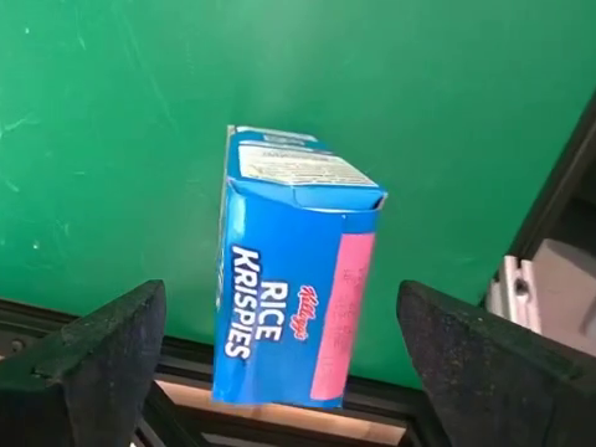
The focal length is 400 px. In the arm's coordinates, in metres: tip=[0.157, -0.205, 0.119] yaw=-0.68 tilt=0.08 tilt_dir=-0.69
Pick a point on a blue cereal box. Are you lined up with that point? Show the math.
Blue cereal box: at (294, 268)
Going straight down, the gripper lands at: (284, 297)
Gap right in the image ≈ 0.001 m
Gap up in the image ≈ 0.011 m
Image right, in the arm's axes = (cos(yaw), sin(yaw)) = (cos(-0.68), sin(-0.68)) = (0.778, -0.629)
Image up, in the arm's axes = (-sin(yaw), cos(yaw)) = (0.629, 0.778)
Move = gap right × image right + gap up × image up = 0.001 × (0.778, -0.629) + 0.011 × (0.629, 0.778) = (0.008, 0.008) m
New position = tip + move = (0.157, -0.205) + (0.008, 0.008) = (0.165, -0.197) m
Distance to move = √(0.008² + 0.008²) = 0.011 m
Lined up (within 0.02 m)? 0.011 < 0.02, so yes
